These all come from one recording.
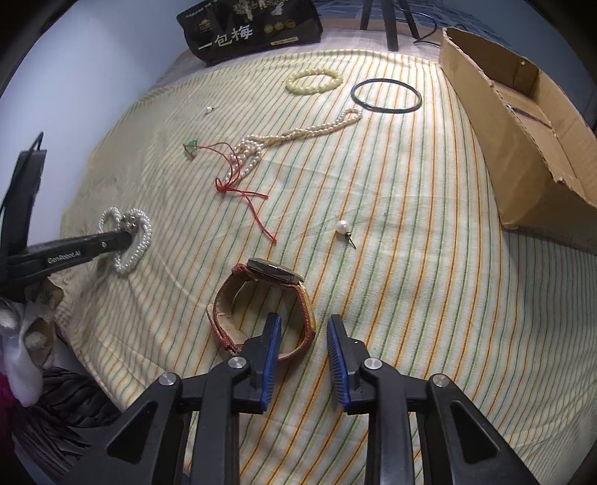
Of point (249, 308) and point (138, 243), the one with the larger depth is point (138, 243).
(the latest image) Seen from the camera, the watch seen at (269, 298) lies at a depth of 135 mm.
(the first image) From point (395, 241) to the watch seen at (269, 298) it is 83 mm.
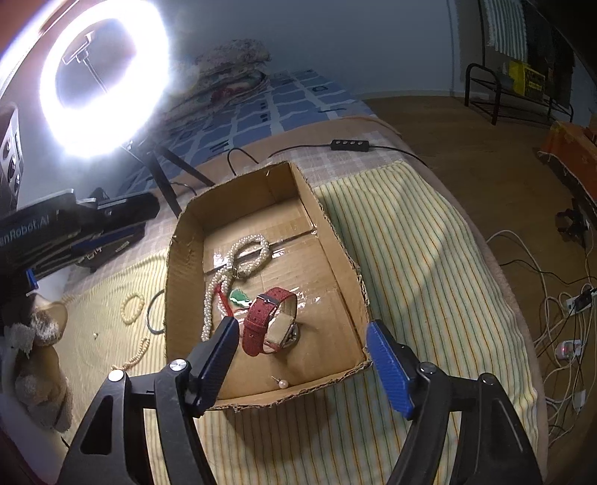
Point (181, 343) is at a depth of 190 mm.
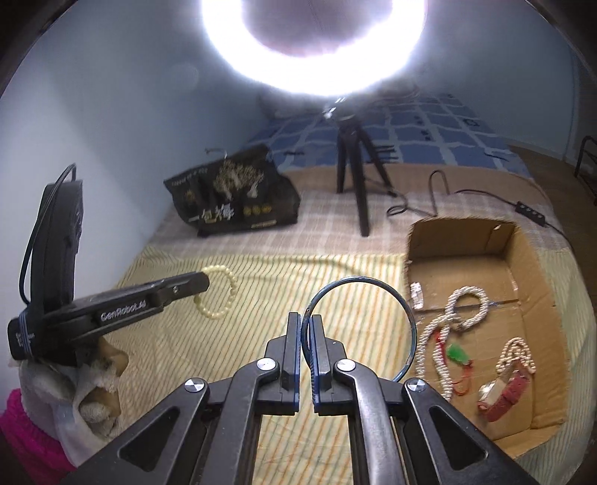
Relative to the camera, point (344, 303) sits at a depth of 272 mm.
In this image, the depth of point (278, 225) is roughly 405 mm.
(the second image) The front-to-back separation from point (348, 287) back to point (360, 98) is 1103 mm.
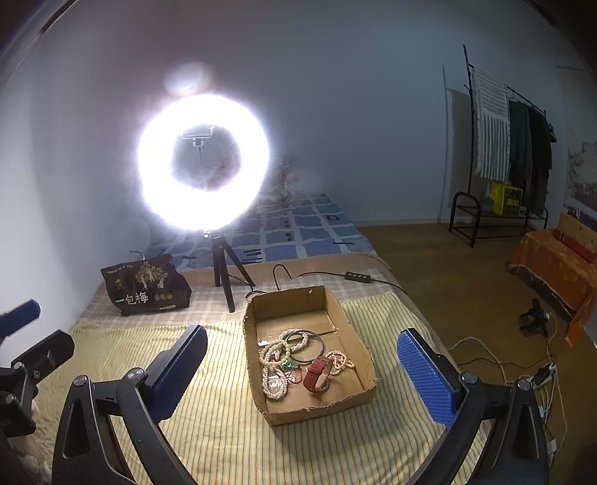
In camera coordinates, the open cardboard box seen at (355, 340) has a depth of 352 mm.
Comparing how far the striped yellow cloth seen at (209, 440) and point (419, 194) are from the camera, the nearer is the striped yellow cloth seen at (209, 440).
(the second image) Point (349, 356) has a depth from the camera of 187 mm.
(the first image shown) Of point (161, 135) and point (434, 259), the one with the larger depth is point (161, 135).
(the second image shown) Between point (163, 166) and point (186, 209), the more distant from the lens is point (163, 166).
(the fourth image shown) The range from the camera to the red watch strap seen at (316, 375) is 292 mm.
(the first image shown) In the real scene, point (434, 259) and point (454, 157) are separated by 87 mm, point to point.
